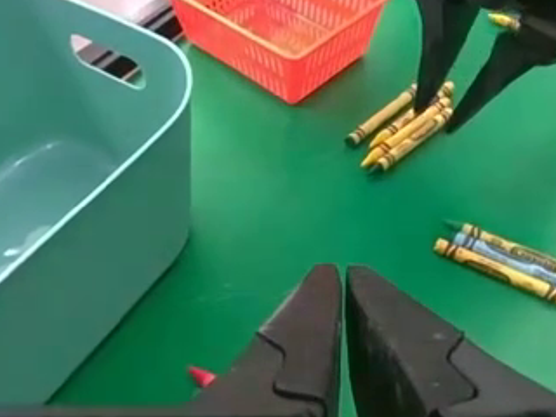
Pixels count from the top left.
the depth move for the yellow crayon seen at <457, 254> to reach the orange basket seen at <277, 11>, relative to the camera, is farther
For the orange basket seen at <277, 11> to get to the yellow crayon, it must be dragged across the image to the right.
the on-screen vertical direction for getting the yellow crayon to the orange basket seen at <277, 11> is up
